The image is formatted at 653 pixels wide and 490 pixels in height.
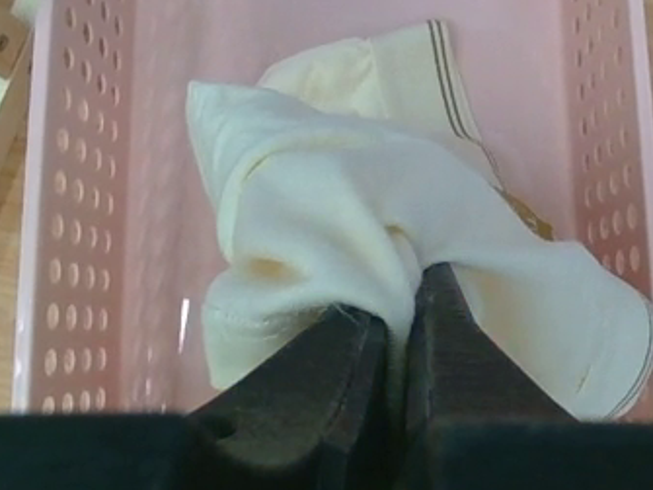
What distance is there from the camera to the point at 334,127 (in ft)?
0.485

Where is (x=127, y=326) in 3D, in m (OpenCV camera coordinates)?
(-0.079, 0.032, 0.358)

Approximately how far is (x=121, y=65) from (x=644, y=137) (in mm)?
212

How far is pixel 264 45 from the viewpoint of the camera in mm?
369

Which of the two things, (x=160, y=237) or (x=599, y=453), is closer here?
(x=599, y=453)

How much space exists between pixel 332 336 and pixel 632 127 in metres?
0.212

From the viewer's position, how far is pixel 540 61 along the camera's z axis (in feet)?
1.187

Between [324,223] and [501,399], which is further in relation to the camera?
[324,223]

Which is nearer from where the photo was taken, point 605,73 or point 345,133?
point 345,133

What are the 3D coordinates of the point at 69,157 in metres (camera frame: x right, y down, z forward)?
(-0.089, -0.032, 0.307)

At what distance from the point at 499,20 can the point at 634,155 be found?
0.371 ft

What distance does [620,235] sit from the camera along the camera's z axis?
0.297 m

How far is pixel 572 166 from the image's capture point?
35.3 centimetres

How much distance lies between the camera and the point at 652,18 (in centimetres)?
36.4

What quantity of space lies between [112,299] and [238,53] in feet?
0.381

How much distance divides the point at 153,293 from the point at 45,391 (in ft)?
0.259

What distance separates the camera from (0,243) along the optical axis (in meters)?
0.368

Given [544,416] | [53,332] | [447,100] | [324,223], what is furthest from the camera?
[447,100]

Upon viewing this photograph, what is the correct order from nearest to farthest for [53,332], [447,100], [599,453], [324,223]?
1. [599,453]
2. [324,223]
3. [53,332]
4. [447,100]

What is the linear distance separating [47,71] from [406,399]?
238mm

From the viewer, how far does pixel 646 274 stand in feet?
0.902

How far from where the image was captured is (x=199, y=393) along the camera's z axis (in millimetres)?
354

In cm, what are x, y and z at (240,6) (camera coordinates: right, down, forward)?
(-3.7, -10.6, 37.2)
